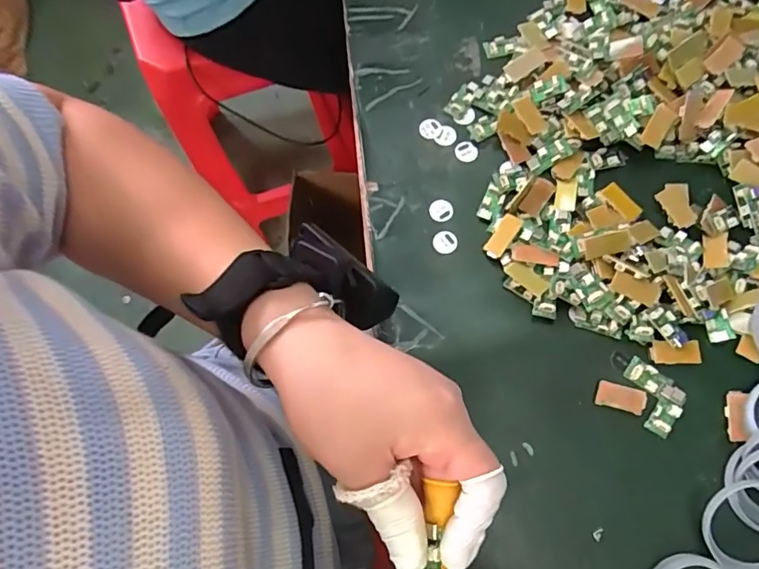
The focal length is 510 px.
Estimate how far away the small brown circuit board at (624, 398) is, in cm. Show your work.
Endpoints: (596, 392), (647, 405)
True size ≈ 3.4 cm
Apparent size = √((647 − 596)² + (405 − 392)²) = 53 px
Depth = focal length × true size / apparent size = 510 × 3.4 / 53 = 32.7 cm
